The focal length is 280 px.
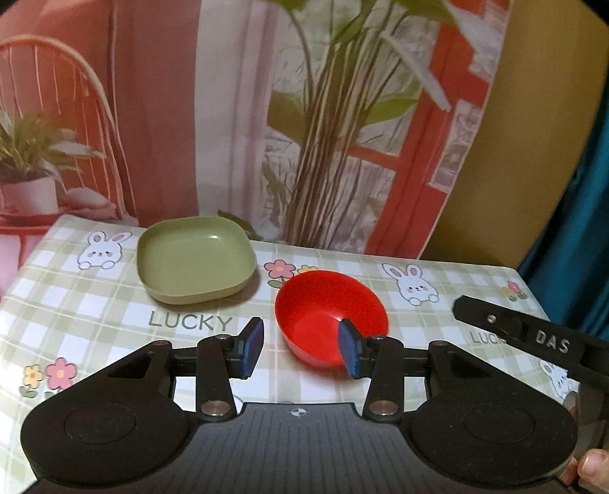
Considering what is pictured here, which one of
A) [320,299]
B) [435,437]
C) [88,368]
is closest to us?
[435,437]

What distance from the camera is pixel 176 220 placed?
34.6 centimetres

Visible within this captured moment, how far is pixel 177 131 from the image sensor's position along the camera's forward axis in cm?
30.9

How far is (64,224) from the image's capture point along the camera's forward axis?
308 mm

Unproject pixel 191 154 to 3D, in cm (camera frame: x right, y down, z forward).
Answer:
(-14.6, -13.4, 33.6)

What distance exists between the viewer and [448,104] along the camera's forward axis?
302 mm

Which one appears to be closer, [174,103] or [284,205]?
[174,103]

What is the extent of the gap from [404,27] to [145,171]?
38.3 cm

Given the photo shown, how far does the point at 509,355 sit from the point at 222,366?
1.409ft

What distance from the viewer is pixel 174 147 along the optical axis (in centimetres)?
32.3

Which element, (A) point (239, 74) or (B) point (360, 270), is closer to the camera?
(A) point (239, 74)

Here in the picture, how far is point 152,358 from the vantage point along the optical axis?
77mm

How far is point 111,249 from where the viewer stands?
0.30m

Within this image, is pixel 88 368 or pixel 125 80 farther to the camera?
pixel 125 80

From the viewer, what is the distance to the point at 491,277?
1.597 ft

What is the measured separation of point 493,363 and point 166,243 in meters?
0.47

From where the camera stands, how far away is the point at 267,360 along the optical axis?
0.25m

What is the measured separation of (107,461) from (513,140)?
54.6 cm

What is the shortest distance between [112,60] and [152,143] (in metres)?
0.13

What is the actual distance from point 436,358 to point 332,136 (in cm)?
31.8

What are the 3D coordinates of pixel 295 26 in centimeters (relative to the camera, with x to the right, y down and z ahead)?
(-0.8, -25.9, 23.9)

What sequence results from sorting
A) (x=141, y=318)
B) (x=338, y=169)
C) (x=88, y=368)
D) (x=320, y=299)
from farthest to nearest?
1. (x=338, y=169)
2. (x=320, y=299)
3. (x=141, y=318)
4. (x=88, y=368)

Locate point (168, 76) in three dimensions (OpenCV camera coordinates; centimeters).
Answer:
(-15.7, -21.1, 25.5)
